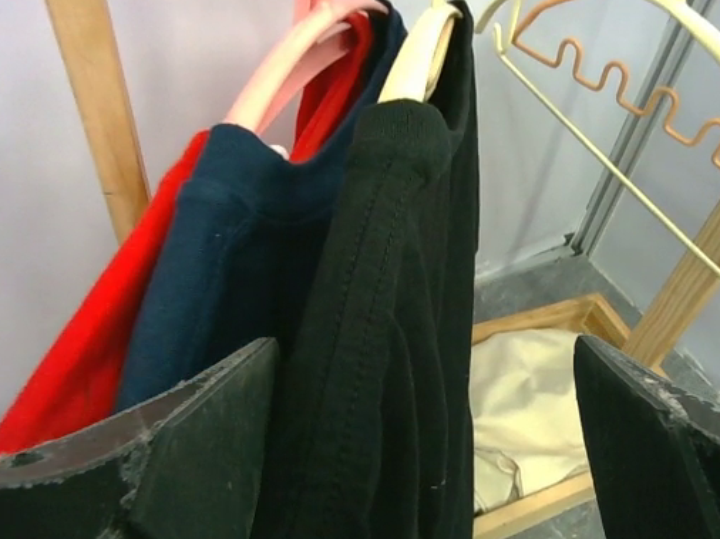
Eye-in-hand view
Robot, how far forward along the approach axis is the navy shirt at (228, 260) from your fingertips?
Answer:
2.2 cm
Is the gripper currently to the right of the red shirt at (100, 346), so that it must move left? Yes or no?
Answer:
Yes
How far does the navy shirt at (228, 260) sit to either side of the jaws?
Answer:
5.5 cm to the left
